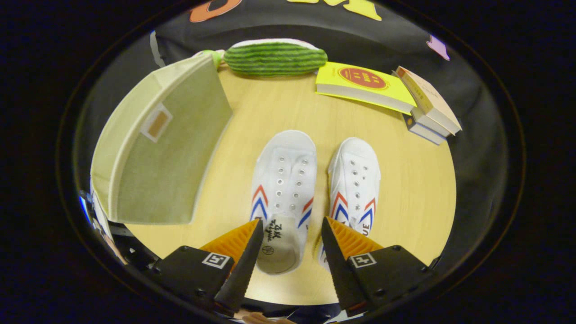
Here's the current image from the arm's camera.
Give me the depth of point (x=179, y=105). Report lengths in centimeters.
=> 12 cm.
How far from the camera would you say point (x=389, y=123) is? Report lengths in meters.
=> 0.32 m.
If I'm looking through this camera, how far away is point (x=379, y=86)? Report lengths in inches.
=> 11 in.
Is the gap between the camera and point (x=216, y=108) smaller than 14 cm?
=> Nope.
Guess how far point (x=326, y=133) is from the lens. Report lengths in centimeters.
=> 28 cm.
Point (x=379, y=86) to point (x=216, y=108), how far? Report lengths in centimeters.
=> 40 cm.
